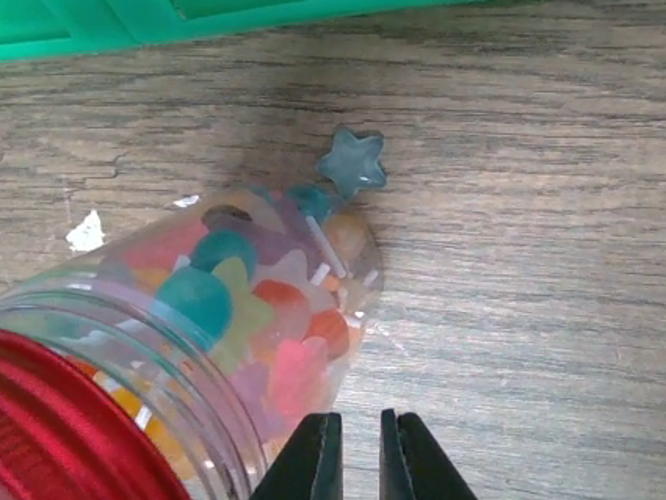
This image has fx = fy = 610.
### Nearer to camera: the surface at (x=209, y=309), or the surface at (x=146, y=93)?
surface at (x=209, y=309)

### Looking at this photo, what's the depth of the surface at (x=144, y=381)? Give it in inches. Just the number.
3.6

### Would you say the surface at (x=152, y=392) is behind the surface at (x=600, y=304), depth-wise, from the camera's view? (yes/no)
no

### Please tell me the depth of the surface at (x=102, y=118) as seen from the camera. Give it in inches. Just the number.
8.0

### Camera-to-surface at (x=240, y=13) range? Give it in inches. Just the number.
5.8

